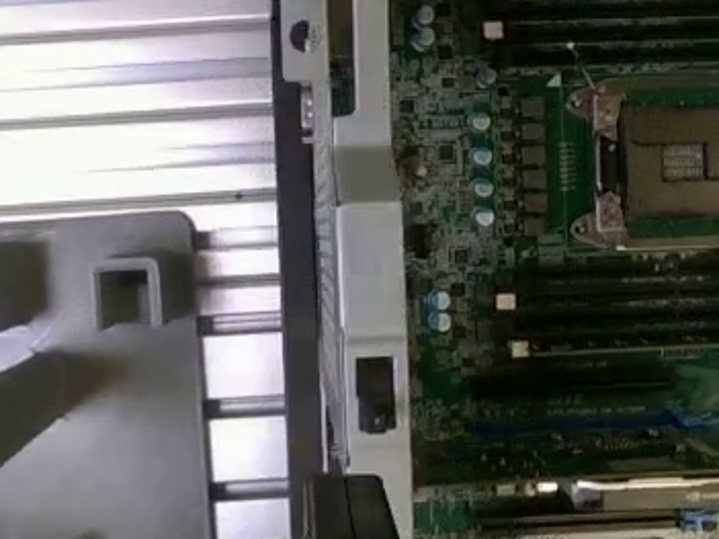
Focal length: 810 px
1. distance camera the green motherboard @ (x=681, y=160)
around 37 centimetres
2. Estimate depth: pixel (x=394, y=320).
around 21 centimetres
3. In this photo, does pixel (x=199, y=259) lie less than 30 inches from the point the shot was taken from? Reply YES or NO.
YES
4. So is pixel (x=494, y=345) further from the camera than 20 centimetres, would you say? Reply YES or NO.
YES
